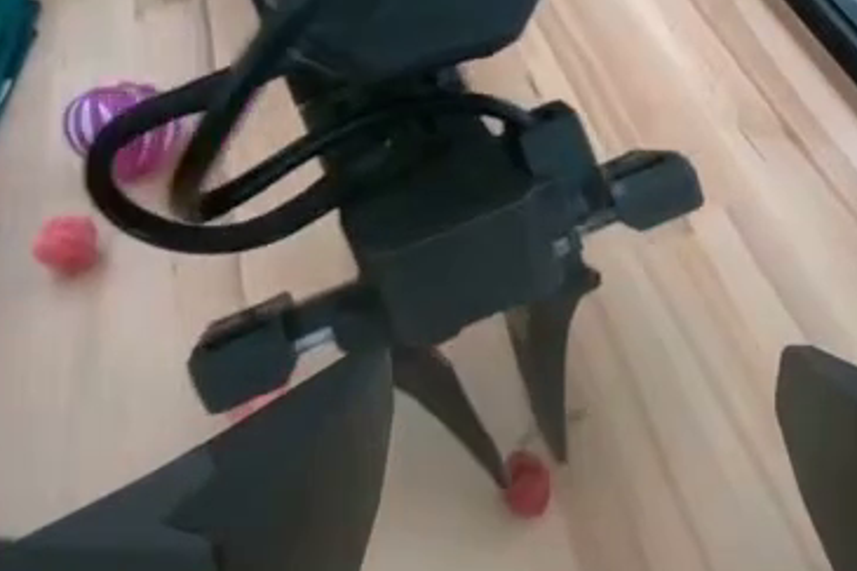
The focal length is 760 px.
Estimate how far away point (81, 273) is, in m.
0.37
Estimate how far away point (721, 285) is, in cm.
38.8
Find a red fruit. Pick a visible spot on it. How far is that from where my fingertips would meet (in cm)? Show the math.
Where the fingertips would meet: pixel (599, 370), depth ≈ 10.9 cm
Red fruit: pixel (527, 494), depth ≈ 30.2 cm
Forward = object depth - fingertip depth = 30.2 - 10.9 = 19.3 cm
Right of the fingertips ≈ -1.0 cm
Down from the fingertips ≈ 8.2 cm
Distance = √(forward² + right² + down²) = √(19.3² + (-1.0)² + 8.2²) = 21.0 cm
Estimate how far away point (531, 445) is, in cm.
32.9
